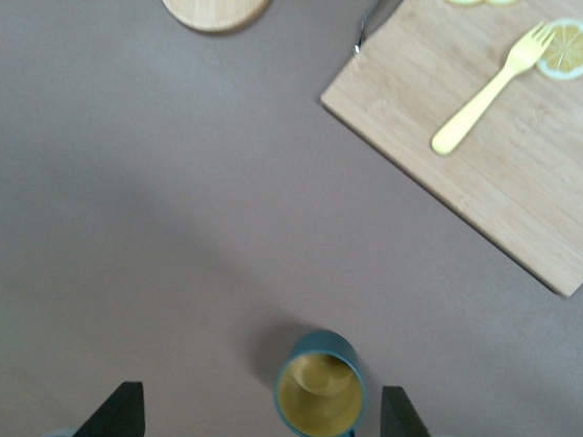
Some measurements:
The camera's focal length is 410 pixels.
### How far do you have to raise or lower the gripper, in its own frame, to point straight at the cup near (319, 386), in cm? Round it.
11 centimeters down.

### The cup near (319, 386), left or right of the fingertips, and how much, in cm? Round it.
4 centimeters right.

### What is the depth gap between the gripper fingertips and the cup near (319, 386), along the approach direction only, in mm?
283 millimeters.

